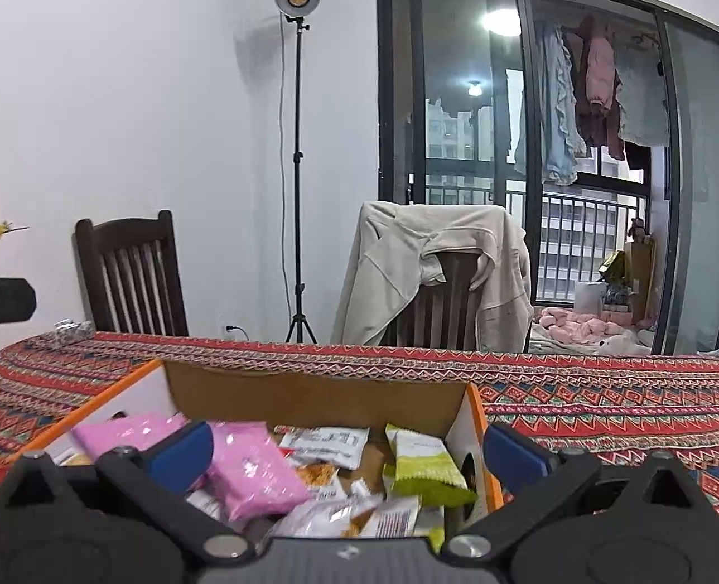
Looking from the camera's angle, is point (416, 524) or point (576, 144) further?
point (576, 144)

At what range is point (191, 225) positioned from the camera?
137.5 cm

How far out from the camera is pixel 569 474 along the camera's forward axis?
0.08 metres

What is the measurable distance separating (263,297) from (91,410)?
1.70 m

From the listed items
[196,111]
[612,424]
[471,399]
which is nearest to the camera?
[471,399]

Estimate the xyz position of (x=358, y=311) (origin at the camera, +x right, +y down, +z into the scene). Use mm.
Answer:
(-2, 57, 1208)

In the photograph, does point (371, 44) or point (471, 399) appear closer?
point (471, 399)

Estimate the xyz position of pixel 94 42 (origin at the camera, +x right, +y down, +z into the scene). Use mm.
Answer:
(-660, -656, 753)

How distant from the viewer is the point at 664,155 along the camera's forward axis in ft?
9.35

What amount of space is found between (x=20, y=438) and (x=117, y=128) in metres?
0.89

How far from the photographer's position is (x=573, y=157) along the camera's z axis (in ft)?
7.38

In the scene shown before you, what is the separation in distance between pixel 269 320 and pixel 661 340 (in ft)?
7.33

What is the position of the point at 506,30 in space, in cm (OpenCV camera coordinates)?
(77.1, -139.5, 177.8)

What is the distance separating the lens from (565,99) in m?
2.19

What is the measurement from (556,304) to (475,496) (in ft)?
12.56

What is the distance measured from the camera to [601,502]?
2.96 inches

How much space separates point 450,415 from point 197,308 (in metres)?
1.26

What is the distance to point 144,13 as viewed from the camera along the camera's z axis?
36.28 inches

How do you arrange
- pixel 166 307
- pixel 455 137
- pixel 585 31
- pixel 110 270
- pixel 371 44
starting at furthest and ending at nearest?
pixel 585 31 → pixel 455 137 → pixel 371 44 → pixel 166 307 → pixel 110 270

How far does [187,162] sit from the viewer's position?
131.2 centimetres

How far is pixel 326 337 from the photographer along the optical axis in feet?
6.35

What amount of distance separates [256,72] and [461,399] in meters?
1.90

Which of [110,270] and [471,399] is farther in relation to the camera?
[110,270]
